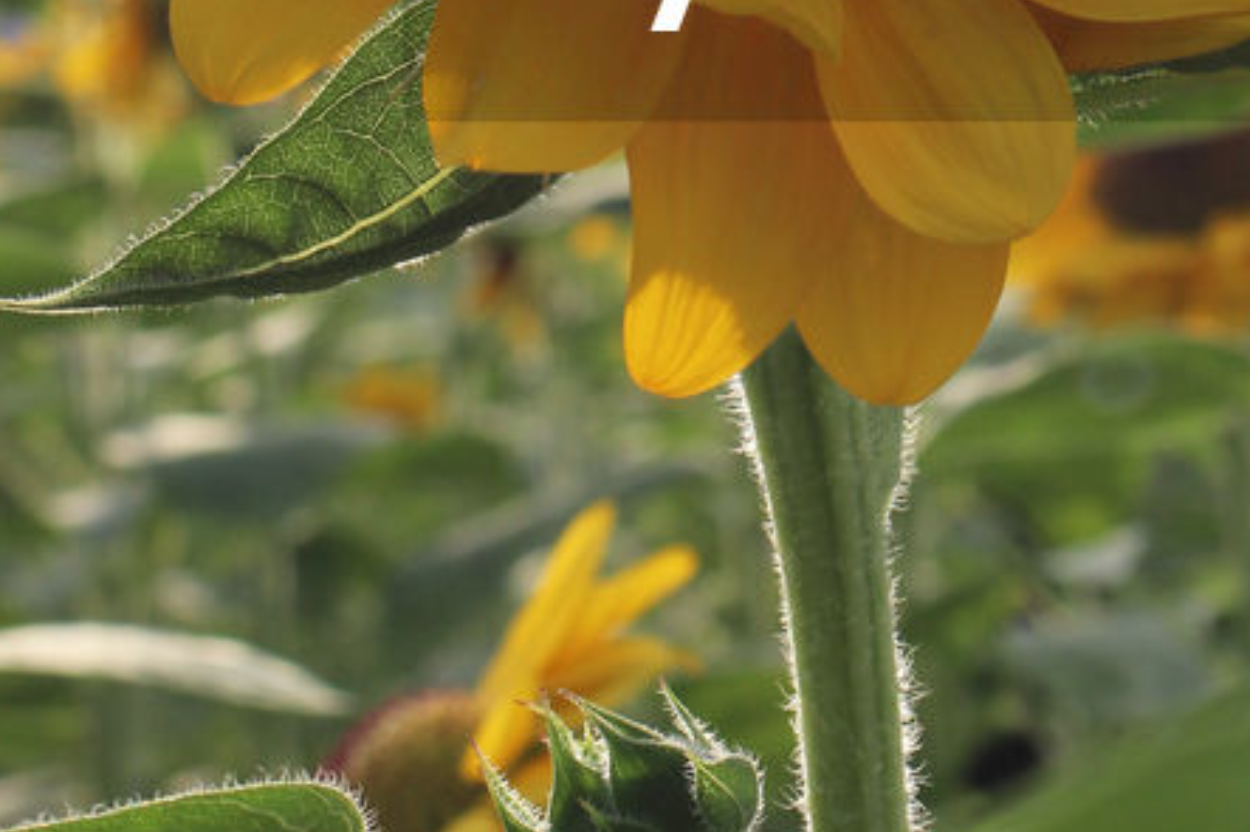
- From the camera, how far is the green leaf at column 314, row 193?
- roughly 364 mm
